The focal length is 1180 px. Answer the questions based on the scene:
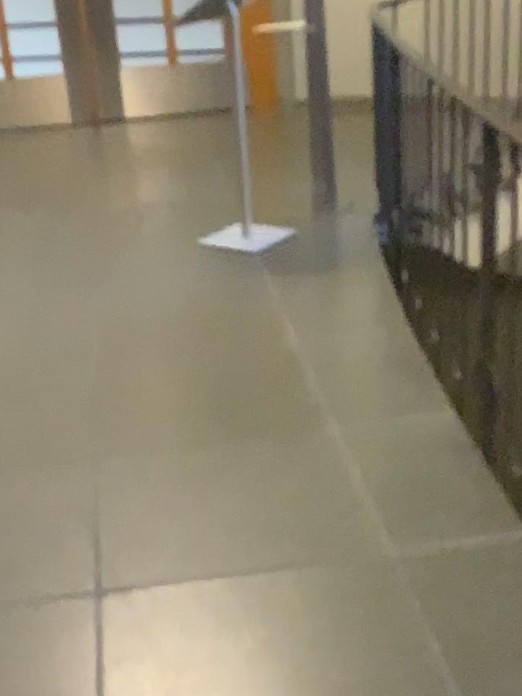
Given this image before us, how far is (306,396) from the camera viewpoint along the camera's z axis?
354 centimetres

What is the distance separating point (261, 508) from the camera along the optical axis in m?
2.94

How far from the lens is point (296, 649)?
95.0 inches

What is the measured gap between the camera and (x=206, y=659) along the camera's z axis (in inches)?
94.3

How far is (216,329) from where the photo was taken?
13.4 feet

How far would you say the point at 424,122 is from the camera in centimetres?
337

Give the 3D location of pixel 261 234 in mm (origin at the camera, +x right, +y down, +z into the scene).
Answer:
(5, -479, 4997)

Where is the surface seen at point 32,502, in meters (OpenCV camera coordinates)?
(-0.59, 0.40, 3.04)

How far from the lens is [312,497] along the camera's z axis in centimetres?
298

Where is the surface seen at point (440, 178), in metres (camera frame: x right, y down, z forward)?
(0.51, -0.48, 3.34)

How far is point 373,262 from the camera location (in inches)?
183

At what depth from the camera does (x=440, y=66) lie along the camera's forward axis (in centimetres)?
450
